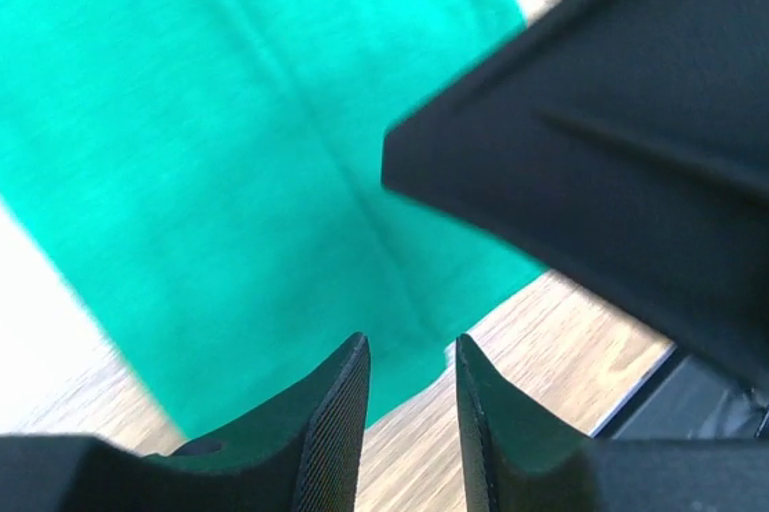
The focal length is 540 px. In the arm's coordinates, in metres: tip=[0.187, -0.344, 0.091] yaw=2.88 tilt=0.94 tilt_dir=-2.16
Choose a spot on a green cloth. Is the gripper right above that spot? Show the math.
Green cloth: at (195, 99)
Where the gripper would land: (342, 325)
Offset right in the picture ≈ -0.054 m
Offset up in the picture ≈ 0.083 m
Picture right, in the arm's axes = (cos(yaw), sin(yaw)) = (cos(2.88), sin(2.88)) = (-0.966, 0.259)
Picture up, in the arm's axes = (-sin(yaw), cos(yaw)) = (-0.259, -0.966)
Move = offset right · picture right + offset up · picture up = -0.054 · (-0.966, 0.259) + 0.083 · (-0.259, -0.966) = (0.031, -0.094) m
Target = tip + move = (0.187, -0.344) + (0.031, -0.094) = (0.218, -0.438) m
Distance to move = √(0.031² + (-0.094)²) = 0.099 m
Lined up (within 0.02 m)? 0.099 ≥ 0.02, so no
